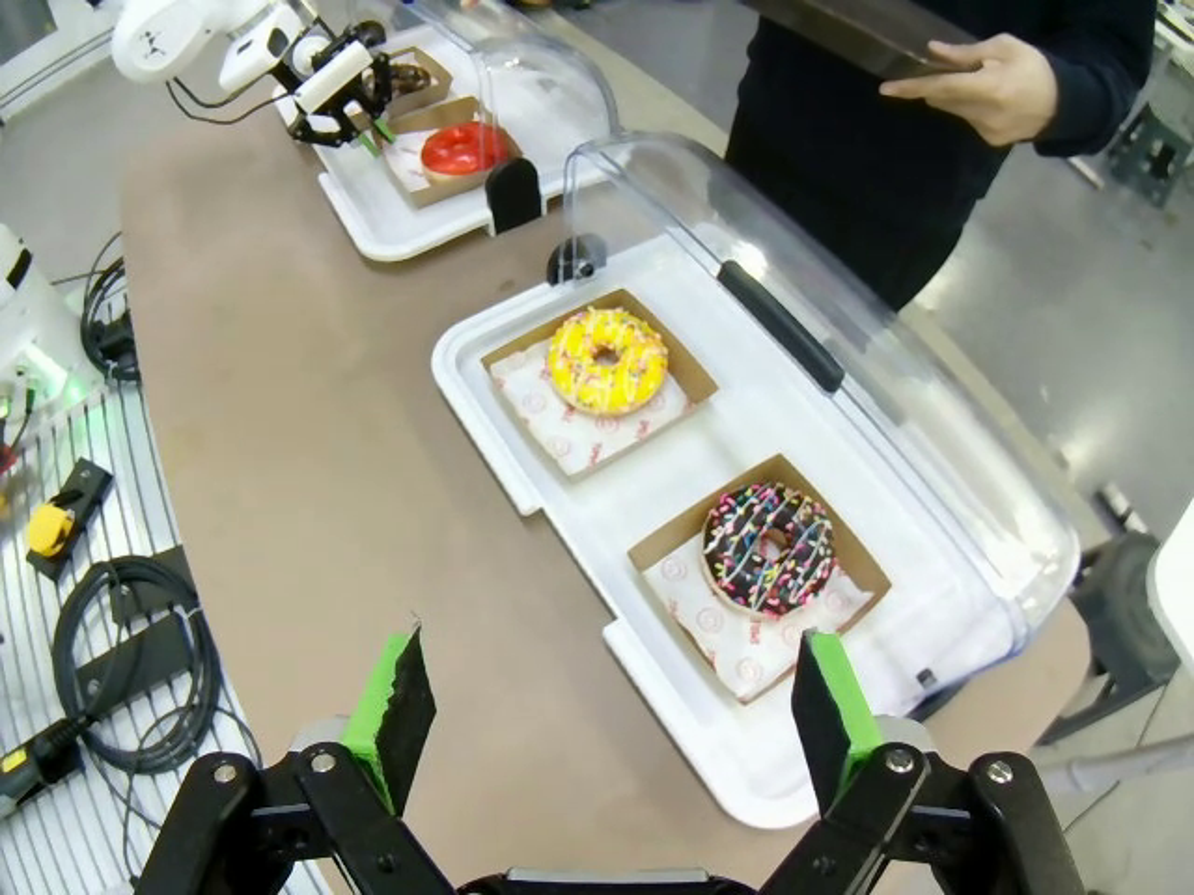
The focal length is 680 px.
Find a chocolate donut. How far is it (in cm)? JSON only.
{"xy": [769, 536], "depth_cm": 44.8}
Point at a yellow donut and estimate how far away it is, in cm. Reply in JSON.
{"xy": [607, 358], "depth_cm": 52.7}
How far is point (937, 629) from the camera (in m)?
0.46
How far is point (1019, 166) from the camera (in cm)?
225.0
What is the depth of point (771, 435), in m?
0.53
